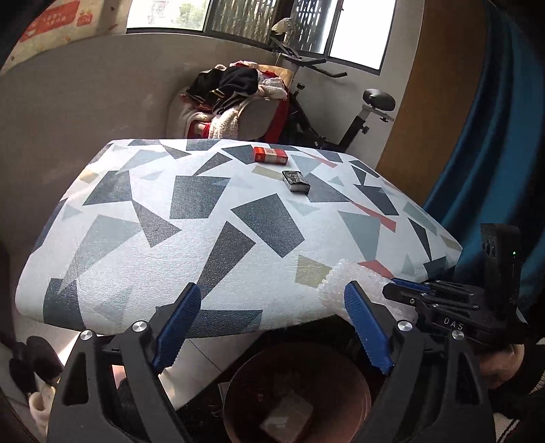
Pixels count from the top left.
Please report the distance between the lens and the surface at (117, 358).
5.5 centimetres
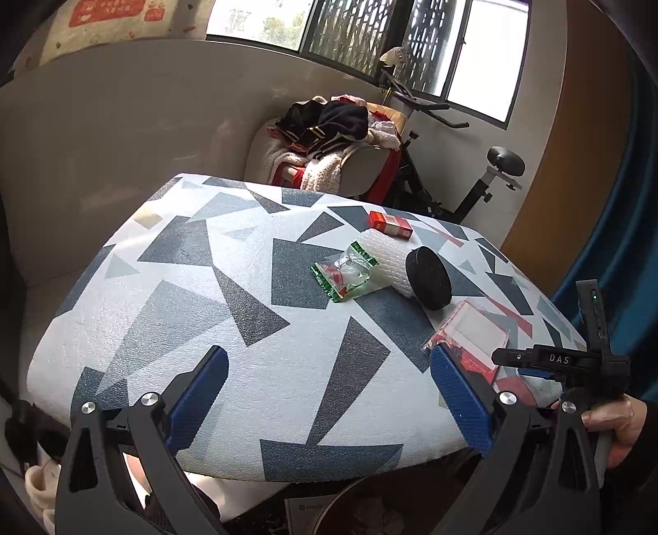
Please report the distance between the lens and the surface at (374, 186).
111.8 centimetres
